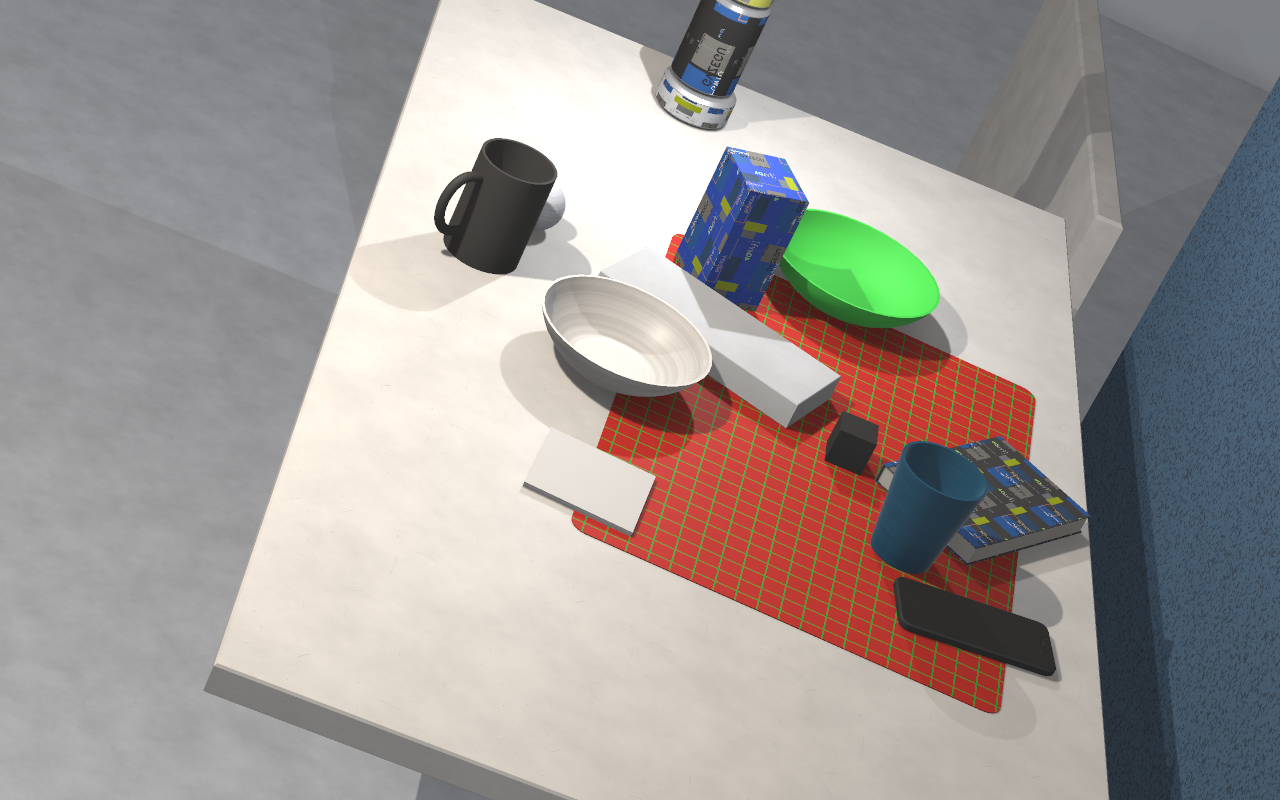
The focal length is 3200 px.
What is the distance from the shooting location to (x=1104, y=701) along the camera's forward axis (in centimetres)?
331.5

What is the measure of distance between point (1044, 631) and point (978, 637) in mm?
84

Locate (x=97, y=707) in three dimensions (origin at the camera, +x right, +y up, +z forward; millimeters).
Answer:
(-588, -333, 3469)

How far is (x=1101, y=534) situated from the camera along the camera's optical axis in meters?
3.555

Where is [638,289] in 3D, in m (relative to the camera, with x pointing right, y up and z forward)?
(-0.001, 0.105, 3.035)

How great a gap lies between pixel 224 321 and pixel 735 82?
3.282 ft

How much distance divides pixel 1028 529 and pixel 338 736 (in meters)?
0.840

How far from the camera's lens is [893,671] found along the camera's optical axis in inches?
108.46

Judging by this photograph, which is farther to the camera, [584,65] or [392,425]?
[584,65]

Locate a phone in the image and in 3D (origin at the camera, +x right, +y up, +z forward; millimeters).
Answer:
[973,626], at (297, -202, 2848)

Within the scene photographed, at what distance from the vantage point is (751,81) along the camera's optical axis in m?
5.471

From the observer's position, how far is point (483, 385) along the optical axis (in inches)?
113.09

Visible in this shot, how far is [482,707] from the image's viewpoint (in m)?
2.485

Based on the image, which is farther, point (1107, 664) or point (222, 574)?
point (222, 574)

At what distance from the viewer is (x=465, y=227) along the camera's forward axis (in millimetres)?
3026

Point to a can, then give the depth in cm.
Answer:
(693, 104), 346.0 cm

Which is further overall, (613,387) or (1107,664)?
(1107,664)

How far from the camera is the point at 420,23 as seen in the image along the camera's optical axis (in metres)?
5.149

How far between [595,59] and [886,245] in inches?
16.38
